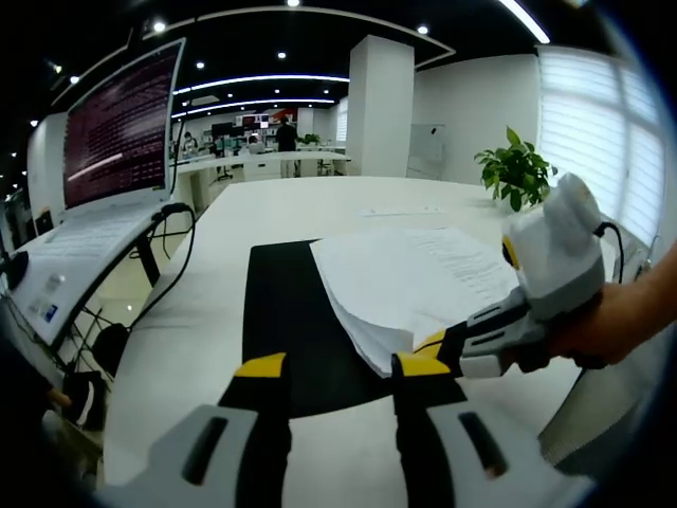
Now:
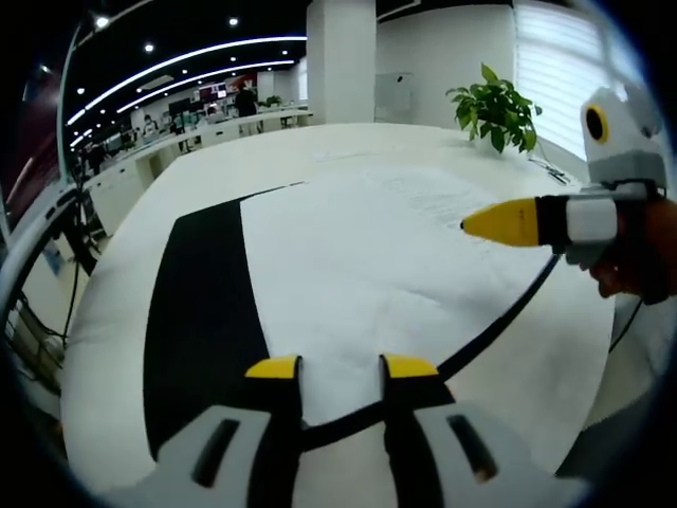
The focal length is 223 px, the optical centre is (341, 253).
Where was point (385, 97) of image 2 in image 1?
[419, 147]
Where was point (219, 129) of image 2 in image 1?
[261, 161]
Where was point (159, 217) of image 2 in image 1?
[228, 239]
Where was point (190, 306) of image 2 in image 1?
[284, 314]
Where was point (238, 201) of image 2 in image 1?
[307, 243]
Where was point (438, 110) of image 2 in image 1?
[467, 162]
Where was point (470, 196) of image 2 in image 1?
[482, 256]
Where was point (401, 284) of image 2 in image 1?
[428, 313]
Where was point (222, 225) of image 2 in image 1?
[298, 260]
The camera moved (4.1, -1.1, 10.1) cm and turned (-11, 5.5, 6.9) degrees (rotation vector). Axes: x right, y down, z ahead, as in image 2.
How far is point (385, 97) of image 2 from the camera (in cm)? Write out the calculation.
In image 1: (419, 147)
Lens distortion: too large to triangulate
Depth ≈ 282.6 cm
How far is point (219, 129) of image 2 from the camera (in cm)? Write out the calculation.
In image 1: (261, 161)
Lens distortion: too large to triangulate
Depth ≈ 167.1 cm
